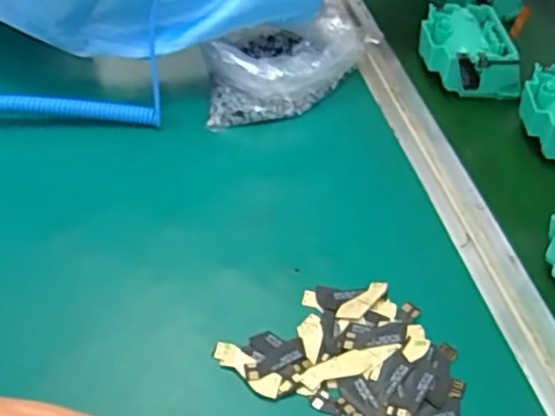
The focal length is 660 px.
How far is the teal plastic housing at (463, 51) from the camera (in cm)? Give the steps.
Endpoints: (418, 52), (518, 52)
Real size ≈ 8.0 cm
Size in pixels = 518 − 418 = 100 px
Distance = focal length × real size / size in pixels = 660 × 8.0 / 100 = 52.8 cm
